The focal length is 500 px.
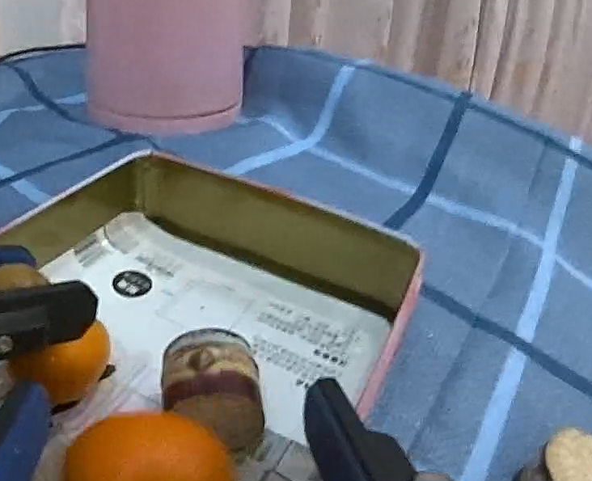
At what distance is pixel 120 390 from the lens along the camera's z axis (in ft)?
0.558

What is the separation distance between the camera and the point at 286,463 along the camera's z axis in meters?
0.159

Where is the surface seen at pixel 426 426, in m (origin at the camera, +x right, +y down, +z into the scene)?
(0.056, 0.072, 0.186)

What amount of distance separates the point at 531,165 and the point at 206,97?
0.263 meters

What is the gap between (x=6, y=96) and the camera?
37.4 centimetres

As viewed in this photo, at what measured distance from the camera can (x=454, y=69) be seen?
1.315 meters

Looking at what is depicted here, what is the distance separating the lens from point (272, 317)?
0.220 meters

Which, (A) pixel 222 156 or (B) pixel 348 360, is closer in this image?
(B) pixel 348 360

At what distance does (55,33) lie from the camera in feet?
2.902

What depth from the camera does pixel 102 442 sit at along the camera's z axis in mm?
102

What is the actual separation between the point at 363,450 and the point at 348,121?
34.5cm

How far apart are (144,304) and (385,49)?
1194mm

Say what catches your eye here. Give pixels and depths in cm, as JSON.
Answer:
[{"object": "bench", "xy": [551, 259], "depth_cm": 30.0}]

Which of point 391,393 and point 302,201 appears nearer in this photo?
point 391,393

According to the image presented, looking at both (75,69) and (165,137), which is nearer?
(165,137)

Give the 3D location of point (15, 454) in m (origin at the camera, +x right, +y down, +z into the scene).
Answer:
(-0.052, 0.042, 0.078)

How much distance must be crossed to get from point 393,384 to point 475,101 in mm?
282

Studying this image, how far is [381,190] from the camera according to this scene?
0.351 m
